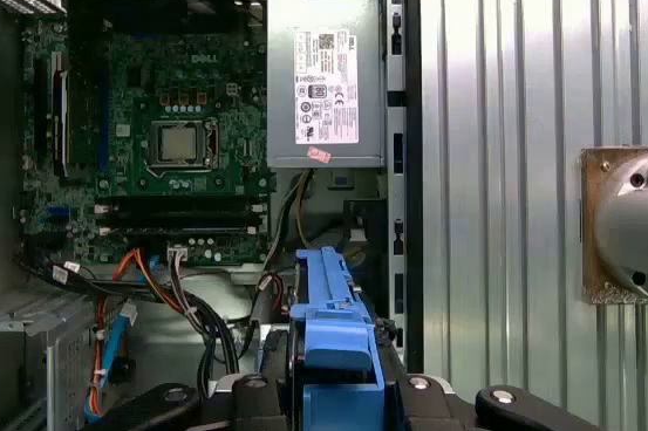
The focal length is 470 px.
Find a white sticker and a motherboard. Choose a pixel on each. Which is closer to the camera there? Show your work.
White sticker: pixel (327, 115), depth ≈ 31.6 cm
Motherboard: pixel (144, 127), depth ≈ 45.6 cm
Compare the depths: 31.6 < 45.6
Closer: white sticker
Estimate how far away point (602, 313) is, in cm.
46.7
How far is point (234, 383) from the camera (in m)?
0.113
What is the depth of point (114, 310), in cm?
41.0
